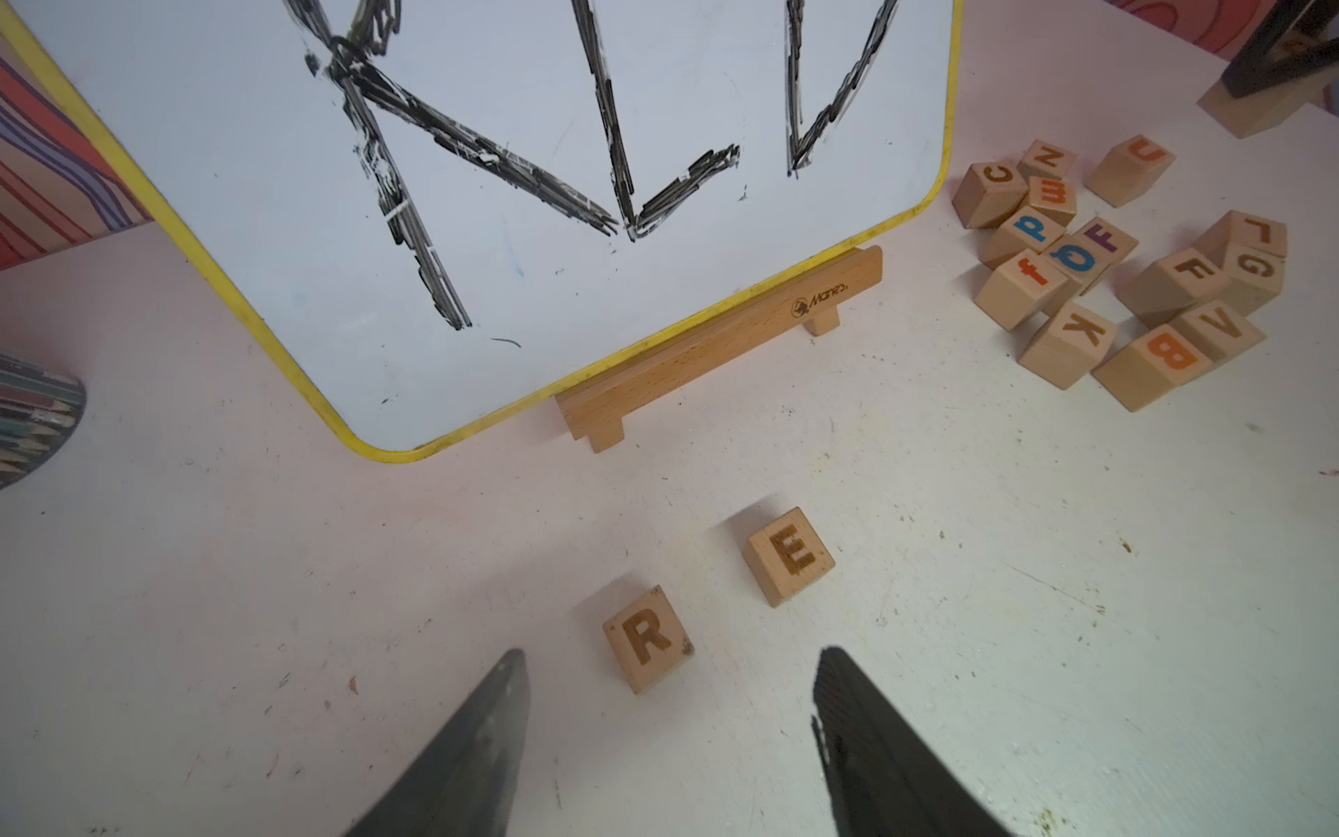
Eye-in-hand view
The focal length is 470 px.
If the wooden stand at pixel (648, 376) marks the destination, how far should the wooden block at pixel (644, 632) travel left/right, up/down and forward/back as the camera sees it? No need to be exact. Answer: right by 1 millimetre; up by 103 millimetres; forward by 28 millimetres
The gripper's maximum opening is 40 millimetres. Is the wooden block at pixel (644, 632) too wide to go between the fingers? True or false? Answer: false
